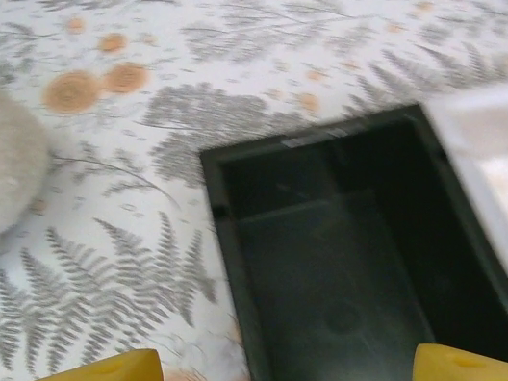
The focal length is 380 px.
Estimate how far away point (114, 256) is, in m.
0.24
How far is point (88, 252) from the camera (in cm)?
23.8
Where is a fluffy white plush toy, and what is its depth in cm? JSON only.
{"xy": [8, 140], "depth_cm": 18.6}
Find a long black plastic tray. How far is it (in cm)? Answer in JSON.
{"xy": [360, 259], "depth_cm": 24.2}
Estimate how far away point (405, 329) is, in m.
0.23
